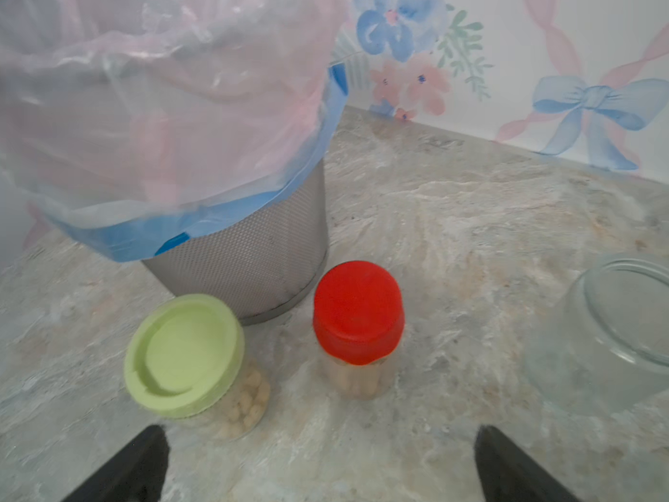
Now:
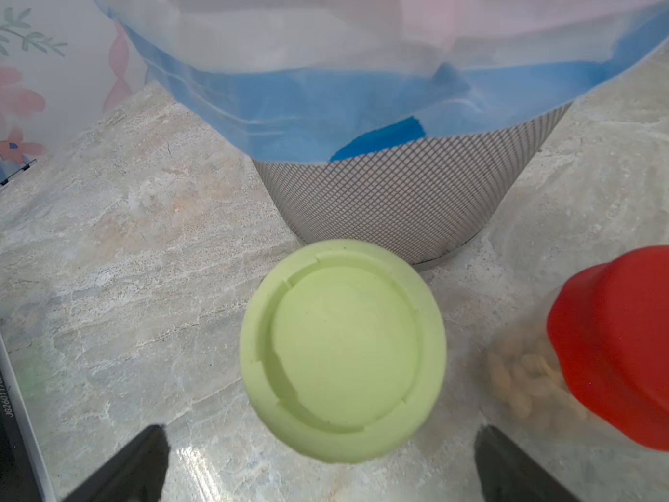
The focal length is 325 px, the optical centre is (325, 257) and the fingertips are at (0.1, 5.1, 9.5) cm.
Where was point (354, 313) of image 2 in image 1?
[189, 334]
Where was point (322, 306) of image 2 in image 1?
[175, 335]
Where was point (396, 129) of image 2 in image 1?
[179, 237]
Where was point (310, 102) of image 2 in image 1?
[137, 233]
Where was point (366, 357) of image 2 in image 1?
[194, 356]
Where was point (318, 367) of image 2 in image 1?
[168, 368]
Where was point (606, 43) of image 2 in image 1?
[272, 183]
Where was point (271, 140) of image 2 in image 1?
[125, 251]
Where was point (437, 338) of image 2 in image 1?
[233, 333]
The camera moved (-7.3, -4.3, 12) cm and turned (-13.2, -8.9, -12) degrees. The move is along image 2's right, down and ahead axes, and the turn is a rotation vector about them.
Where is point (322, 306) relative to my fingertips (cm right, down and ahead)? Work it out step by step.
Same point in image 1: (175, 335)
Lens distortion: small
Without the rotation = (175, 335) rotated by (13.2, 8.9, 12) degrees = (230, 232)
Parallax in x = 230 - 322 = -92 px
Pixels from centre = 230 - 325 = -95 px
Depth = (focal length * move right - pixels from centre * move ahead) / parallax = (325 * (-7.3) - (-95) * 12) / (-92) = (-2372.5 - (-1140)) / (-92) = -1232.5 / (-92) = 13.4 cm
Right of the camera = (x - centre x) * depth / focal length = (322 - 325) * 13.4 / 325 = -0.1 cm
Down from the camera = (y - centre y) * depth / focal length = (306 - 257) * 13.4 / 325 = 2.0 cm
Offset = (right, down, depth) - fingertips = (-0.1, 2.0, 13.4) - (0.1, 5.1, 9.5) = (-0.2, -3.1, 3.9) cm
Is that point where the fingertips would close? no
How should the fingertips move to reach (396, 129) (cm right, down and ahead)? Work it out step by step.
Same point in image 1: (179, 237)
Lens distortion: small
Without the rotation = (179, 237) rotated by (13.2, 8.9, 12) degrees = (245, 138)
Parallax in x = 245 - 396 = -151 px
Pixels from centre = 245 - 325 = -80 px
Depth = (focal length * move right - pixels from centre * move ahead) / parallax = (325 * (-7.3) - (-80) * 12) / (-151) = (-2372.5 - (-960)) / (-151) = -1412.5 / (-151) = 9.4 cm
Right of the camera: about 2.1 cm
Down from the camera: about -3.4 cm
Offset = (right, down, depth) - fingertips = (2.1, -3.4, 9.4) - (0.1, 5.1, 9.5) = (2.0, -8.5, -0.1) cm
Is that point where the fingertips would close? no
